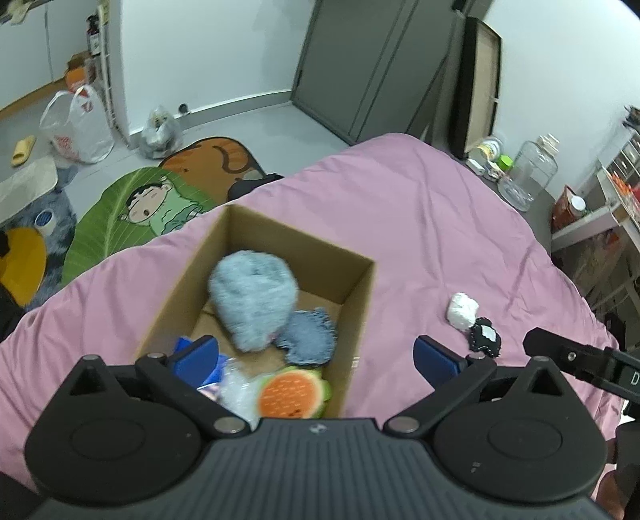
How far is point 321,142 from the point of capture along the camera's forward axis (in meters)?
1.343

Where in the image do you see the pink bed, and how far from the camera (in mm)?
[420, 224], 452 mm

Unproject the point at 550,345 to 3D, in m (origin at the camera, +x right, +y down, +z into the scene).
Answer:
(0.137, 0.046, 0.131)

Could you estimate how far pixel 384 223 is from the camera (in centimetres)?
44.0

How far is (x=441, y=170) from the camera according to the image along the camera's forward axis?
0.549 m

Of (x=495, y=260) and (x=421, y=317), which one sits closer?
(x=421, y=317)

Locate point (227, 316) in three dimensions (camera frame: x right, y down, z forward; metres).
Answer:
(-0.077, 0.042, 0.246)

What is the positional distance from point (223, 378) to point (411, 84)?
123.4 cm

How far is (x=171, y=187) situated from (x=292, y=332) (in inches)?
35.60

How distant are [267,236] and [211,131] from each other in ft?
3.830

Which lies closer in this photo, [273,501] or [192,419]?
[273,501]

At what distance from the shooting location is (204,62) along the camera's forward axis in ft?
3.164

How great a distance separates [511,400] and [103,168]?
4.394ft

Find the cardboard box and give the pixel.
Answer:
(352, 304)

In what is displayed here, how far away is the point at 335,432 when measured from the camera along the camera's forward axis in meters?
0.058

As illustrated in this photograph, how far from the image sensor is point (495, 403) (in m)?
0.061

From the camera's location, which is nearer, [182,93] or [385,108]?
[182,93]

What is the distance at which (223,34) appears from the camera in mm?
903

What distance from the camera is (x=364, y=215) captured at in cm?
44.0
